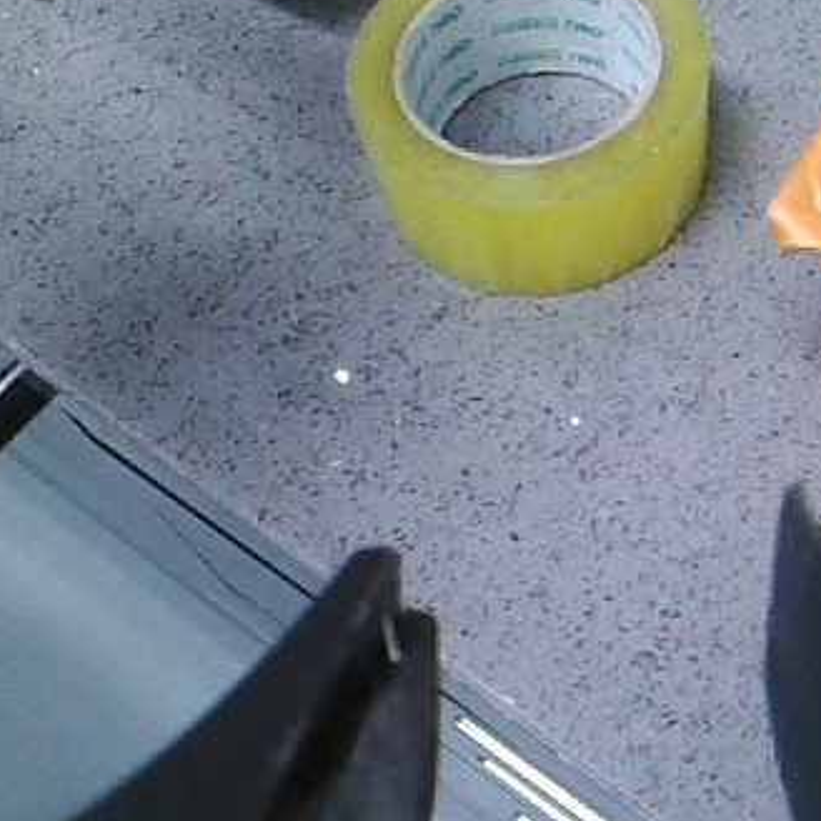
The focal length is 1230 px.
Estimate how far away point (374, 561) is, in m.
0.107
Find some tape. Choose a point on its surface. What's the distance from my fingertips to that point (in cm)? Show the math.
Where the fingertips would meet: pixel (601, 629), depth ≈ 11.7 cm
Tape: pixel (509, 8), depth ≈ 40.8 cm
Ahead = object depth − fingertip depth = 40.8 − 11.7 = 29.1 cm
Right of the fingertips ≈ -2.3 cm
Down from the fingertips ≈ -12.6 cm
Total distance = √(ahead² + right² + down²) = √(29.1² + (-2.3)² + (-12.6)²) = 31.8 cm
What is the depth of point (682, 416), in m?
0.359
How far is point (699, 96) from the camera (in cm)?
36.3
